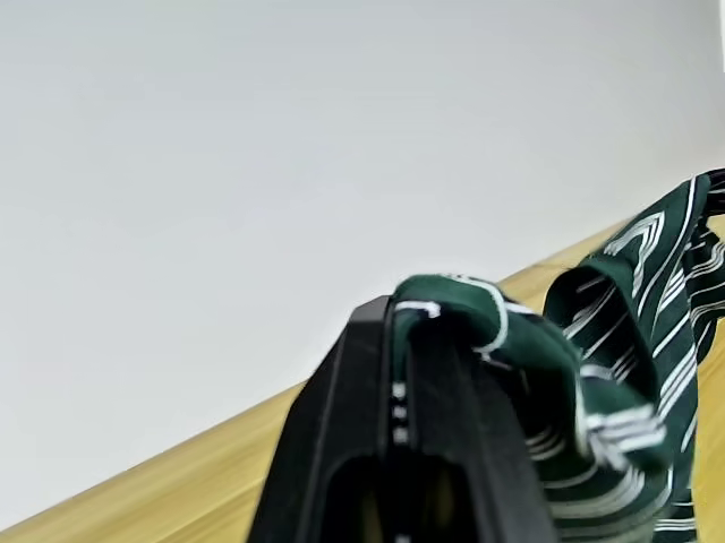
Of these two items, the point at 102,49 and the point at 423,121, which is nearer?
the point at 102,49

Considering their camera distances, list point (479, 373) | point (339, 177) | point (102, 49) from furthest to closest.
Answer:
point (339, 177), point (102, 49), point (479, 373)

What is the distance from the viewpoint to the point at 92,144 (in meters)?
0.482

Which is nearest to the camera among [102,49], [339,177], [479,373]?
[479,373]

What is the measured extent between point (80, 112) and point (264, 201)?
266 mm

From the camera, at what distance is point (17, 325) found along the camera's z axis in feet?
1.575

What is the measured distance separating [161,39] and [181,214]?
0.247 meters

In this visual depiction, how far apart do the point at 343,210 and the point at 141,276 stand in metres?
0.359

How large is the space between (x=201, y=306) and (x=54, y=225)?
21.9 centimetres

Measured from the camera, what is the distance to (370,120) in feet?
2.134

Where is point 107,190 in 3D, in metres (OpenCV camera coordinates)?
(-0.380, -0.143, 0.493)

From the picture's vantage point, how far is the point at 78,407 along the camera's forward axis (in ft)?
1.743

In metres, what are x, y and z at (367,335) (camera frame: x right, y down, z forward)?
(-0.001, 0.009, 0.066)

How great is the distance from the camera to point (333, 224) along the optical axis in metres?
0.665

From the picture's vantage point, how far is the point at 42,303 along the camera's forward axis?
1.598 feet

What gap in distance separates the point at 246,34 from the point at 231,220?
11.23 inches

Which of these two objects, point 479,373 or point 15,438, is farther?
point 15,438

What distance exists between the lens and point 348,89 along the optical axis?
0.616m

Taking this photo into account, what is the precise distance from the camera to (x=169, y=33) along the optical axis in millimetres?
492

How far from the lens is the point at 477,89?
2.377 feet

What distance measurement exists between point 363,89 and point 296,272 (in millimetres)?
357

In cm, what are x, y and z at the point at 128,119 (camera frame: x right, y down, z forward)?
(-35.0, -24.6, 49.4)
